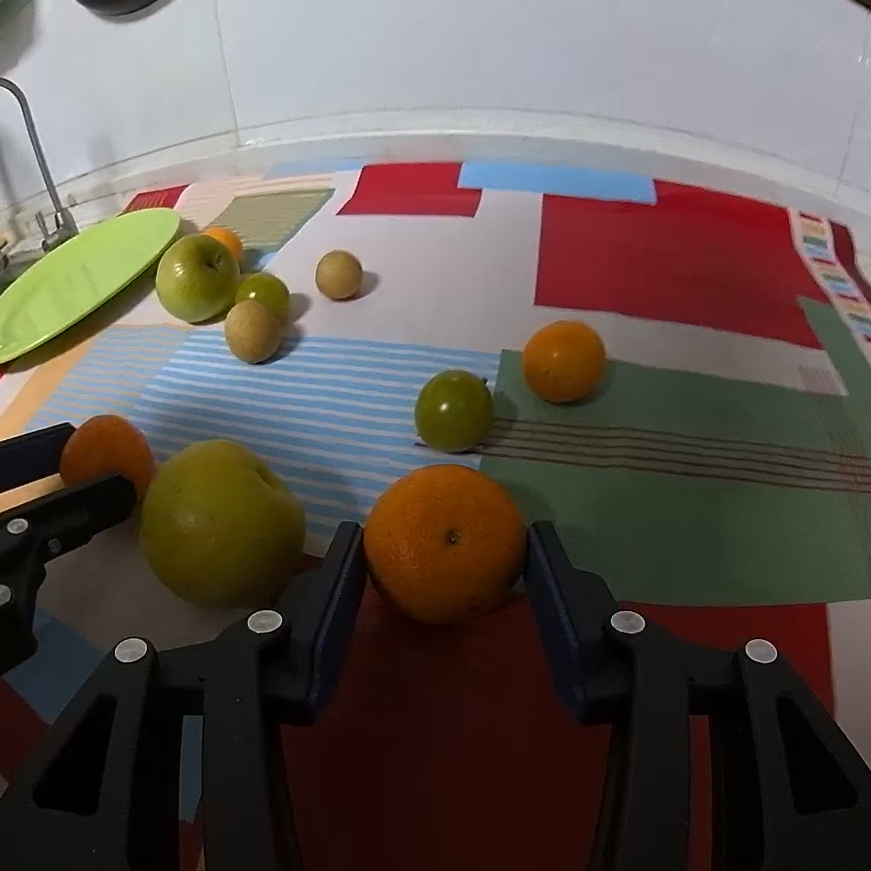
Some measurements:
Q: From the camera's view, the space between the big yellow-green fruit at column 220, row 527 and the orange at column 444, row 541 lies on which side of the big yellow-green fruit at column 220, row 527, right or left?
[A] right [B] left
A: A
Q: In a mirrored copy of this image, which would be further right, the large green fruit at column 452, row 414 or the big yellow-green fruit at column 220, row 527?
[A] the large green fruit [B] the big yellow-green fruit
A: B
